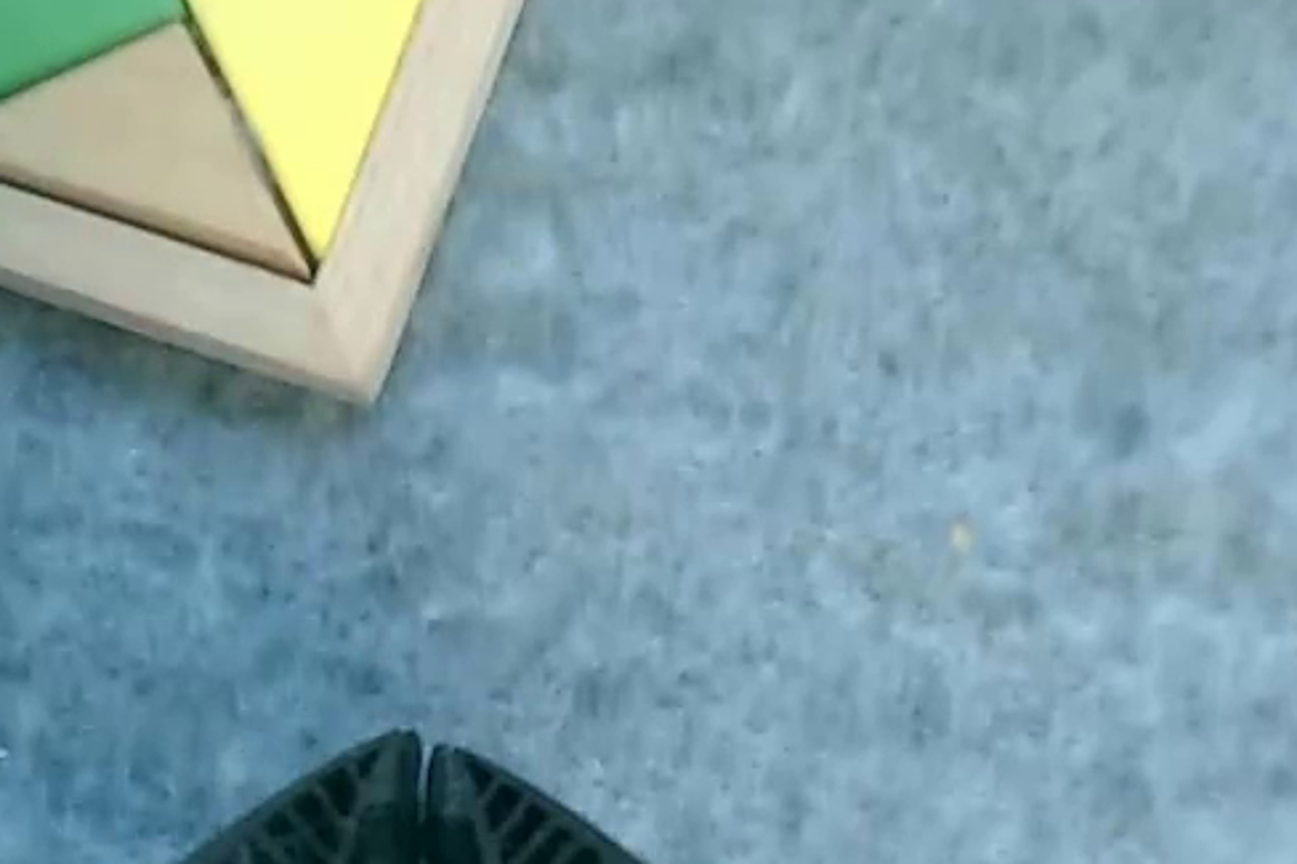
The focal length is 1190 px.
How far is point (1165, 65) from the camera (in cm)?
15.3
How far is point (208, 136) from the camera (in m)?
0.142
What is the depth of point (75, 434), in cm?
14.4
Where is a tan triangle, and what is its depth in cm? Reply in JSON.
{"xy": [131, 134], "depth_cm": 14.2}
